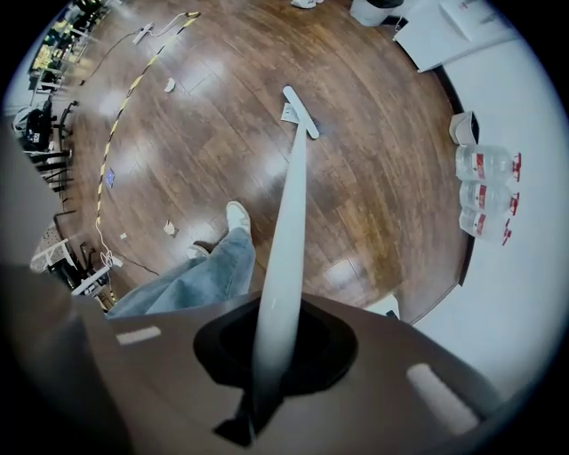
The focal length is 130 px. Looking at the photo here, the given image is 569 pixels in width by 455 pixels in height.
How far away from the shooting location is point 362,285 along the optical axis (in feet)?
2.688

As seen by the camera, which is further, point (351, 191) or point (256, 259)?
point (256, 259)

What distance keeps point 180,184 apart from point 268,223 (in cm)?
51.3

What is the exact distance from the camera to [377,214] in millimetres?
647

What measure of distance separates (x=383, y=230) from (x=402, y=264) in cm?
39.7

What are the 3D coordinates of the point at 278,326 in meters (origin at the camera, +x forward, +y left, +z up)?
(0.071, 0.002, -0.062)

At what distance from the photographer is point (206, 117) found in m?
0.481

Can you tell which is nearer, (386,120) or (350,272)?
(386,120)

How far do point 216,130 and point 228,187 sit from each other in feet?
0.904

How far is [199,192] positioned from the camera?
604 mm

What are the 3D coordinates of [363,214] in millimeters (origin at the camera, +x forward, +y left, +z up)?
(646, -430, 52)

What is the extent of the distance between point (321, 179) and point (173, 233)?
0.875 metres

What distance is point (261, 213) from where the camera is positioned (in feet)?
2.116

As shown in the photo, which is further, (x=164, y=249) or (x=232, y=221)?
(x=164, y=249)

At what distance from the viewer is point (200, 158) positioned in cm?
54.8

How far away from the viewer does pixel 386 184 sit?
1.937ft

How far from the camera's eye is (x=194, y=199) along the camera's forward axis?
0.615 metres
